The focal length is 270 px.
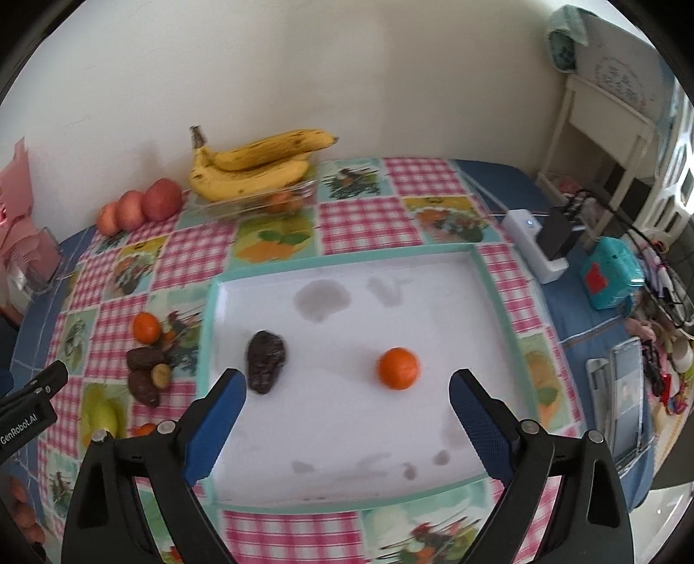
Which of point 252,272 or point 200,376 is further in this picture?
point 252,272

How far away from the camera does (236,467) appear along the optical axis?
0.192 metres

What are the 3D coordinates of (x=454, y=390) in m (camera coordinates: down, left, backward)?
(0.038, -0.045, -0.100)

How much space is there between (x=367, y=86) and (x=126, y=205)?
47.8cm

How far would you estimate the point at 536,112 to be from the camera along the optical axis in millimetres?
352

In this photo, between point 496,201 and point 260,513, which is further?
point 496,201

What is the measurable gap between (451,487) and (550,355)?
0.626 ft

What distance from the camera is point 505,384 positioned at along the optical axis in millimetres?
222

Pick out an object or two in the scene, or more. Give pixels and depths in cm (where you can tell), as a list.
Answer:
- white tray (490, 278): 25.4 cm
- clear container (256, 203)
- dark wrinkled fruit (265, 360): 21.9 cm
- orange (398, 367): 20.9 cm

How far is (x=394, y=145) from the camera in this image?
0.436 metres

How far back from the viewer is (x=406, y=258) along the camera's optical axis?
28.7 cm

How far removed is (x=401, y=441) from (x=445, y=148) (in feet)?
1.658

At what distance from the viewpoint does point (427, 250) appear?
280 mm

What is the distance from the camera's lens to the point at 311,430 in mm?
212

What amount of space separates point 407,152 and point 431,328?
0.365m

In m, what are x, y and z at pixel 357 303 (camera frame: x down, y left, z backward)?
(0.006, -0.012, -0.275)

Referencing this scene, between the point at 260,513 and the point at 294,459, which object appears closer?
the point at 260,513

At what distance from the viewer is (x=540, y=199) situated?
1.303 ft
